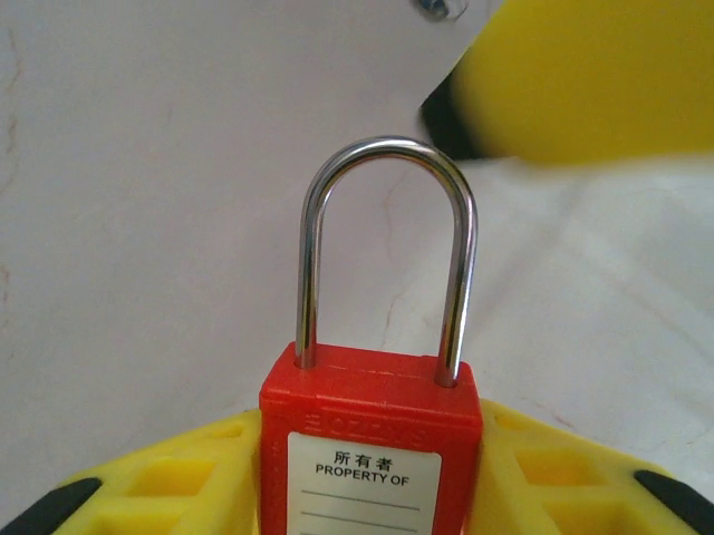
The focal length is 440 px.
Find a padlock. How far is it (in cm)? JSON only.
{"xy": [370, 439], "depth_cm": 7.4}
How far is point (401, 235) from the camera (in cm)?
22.4
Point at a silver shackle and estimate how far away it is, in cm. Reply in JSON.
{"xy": [407, 149], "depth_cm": 7.1}
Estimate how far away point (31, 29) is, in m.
0.19
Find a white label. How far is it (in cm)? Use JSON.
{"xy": [348, 487], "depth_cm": 7.6}
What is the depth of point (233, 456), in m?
0.07
